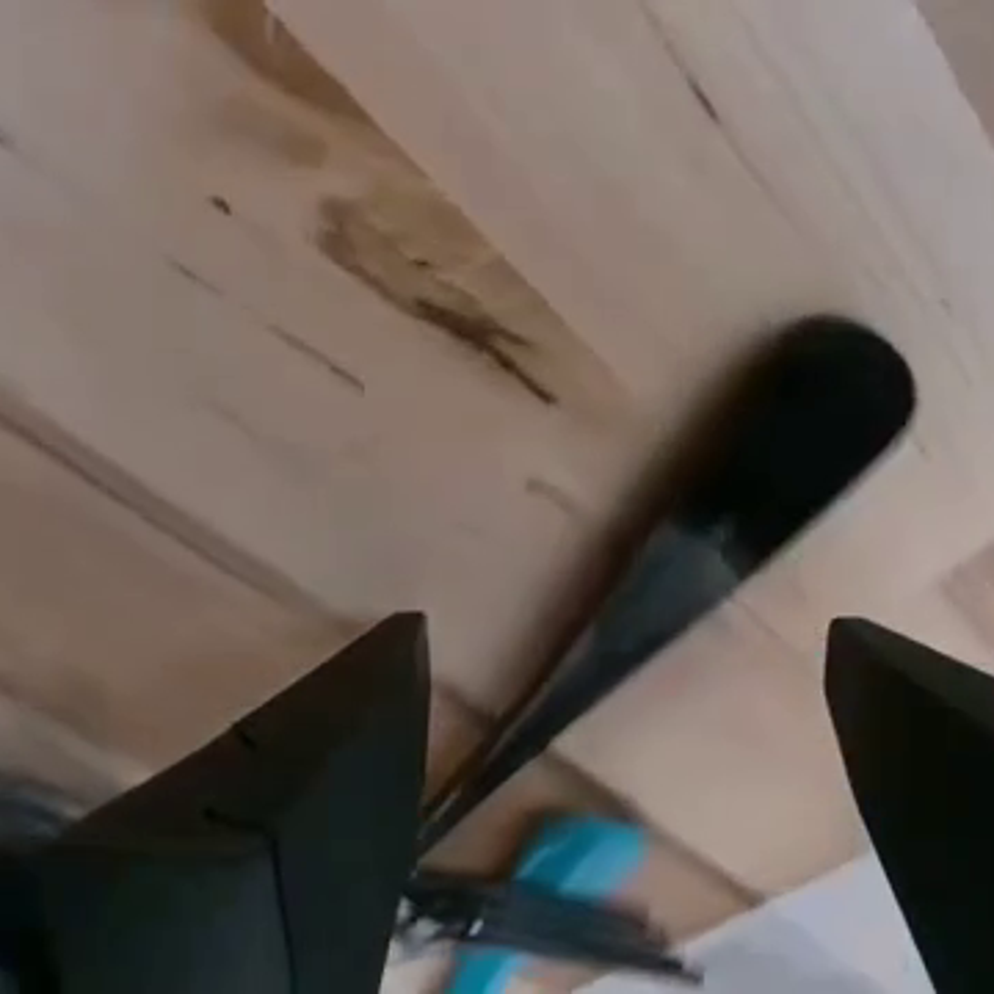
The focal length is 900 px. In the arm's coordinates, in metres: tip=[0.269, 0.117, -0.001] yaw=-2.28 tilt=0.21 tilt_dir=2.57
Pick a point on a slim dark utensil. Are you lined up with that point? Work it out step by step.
Slim dark utensil: pixel (815, 412)
Where the gripper would land: (647, 613)
Gap right in the image ≈ 0.018 m
Gap up in the image ≈ 0.028 m
Image right, in the arm's axes = (cos(yaw), sin(yaw)) = (cos(-2.28), sin(-2.28)) = (-0.651, -0.759)
Image up, in the arm's axes = (-sin(yaw), cos(yaw)) = (0.759, -0.651)
Move = gap right × image right + gap up × image up = 0.018 × (-0.651, -0.759) + 0.028 × (0.759, -0.651) = (0.010, -0.032) m
New position = tip + move = (0.269, 0.117) + (0.010, -0.032) = (0.279, 0.085) m
Length of the move = √(0.010² + (-0.032)²) = 0.034 m
Lined up (within 0.02 m)? 0.034 ≥ 0.02, so no
